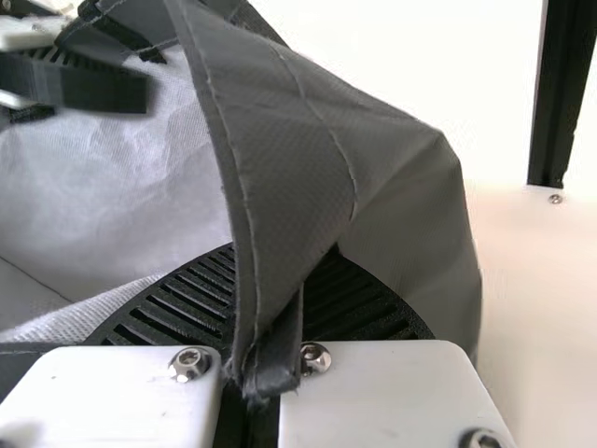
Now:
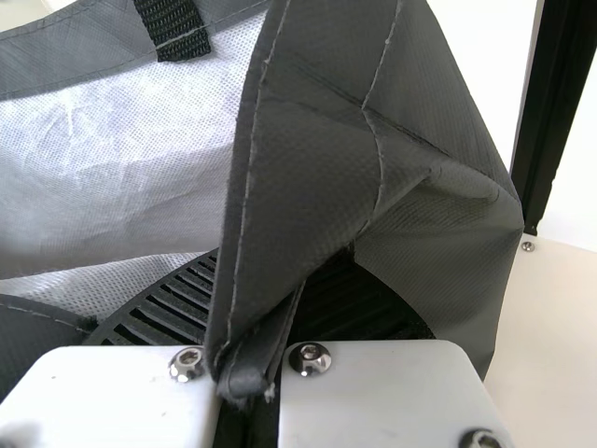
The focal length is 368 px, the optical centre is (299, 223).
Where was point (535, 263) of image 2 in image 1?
[563, 214]
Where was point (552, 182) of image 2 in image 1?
[574, 133]
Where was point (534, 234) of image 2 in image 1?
[561, 187]
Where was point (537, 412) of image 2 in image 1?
[582, 344]
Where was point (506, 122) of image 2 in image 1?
[524, 83]
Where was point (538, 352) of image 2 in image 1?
[577, 292]
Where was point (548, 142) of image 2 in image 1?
[566, 96]
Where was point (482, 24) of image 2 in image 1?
out of view
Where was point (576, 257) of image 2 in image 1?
out of view
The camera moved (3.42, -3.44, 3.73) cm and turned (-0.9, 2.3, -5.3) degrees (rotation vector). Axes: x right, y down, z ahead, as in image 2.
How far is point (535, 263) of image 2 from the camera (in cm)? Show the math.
Same point in image 1: (563, 214)
Lens distortion: small
Without the rotation = (563, 214) rotated by (0.9, -2.3, 5.3) degrees = (541, 232)
Shift in y = 232 - 263 = -31 px
Pixels from centre = 232 - 223 = 9 px
Depth = (focal length * move down - pixels from centre * move ahead) / shift = (368 * (-3.44) - 9 * 3.73) / (-31) = (-1265.92 - 33.57) / (-31) = -1299.49 / (-31) = 41.9 cm
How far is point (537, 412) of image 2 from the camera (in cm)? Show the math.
Same point in image 1: (582, 344)
Lens distortion: small
Without the rotation = (582, 344) rotated by (0.9, -2.3, 5.3) degrees = (546, 358)
Shift in y = 358 - 412 = -54 px
Pixels from centre = 358 - 223 = 135 px
Depth = (focal length * move down - pixels from centre * move ahead) / shift = (368 * (-3.44) - 135 * 3.73) / (-54) = (-1265.92 - 503.55) / (-54) = -1769.47 / (-54) = 32.8 cm
